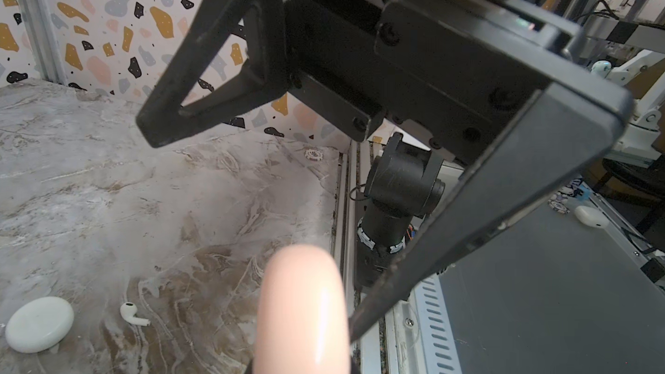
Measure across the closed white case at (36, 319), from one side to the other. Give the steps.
Real size ≈ 4.8 cm
Edges: (29, 302), (49, 348)
Size in pixels = √((49 - 29)² + (348 - 302)²) = 50 px
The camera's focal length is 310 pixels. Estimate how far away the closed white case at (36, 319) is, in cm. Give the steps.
Depth = focal length · real size / size in pixels = 310 · 4.8 / 50 = 29.8 cm
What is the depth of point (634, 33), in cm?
52.6
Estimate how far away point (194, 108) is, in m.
0.126
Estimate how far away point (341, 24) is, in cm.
12.5
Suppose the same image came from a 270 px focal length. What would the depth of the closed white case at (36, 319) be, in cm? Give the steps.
Depth = focal length · real size / size in pixels = 270 · 4.8 / 50 = 25.9 cm
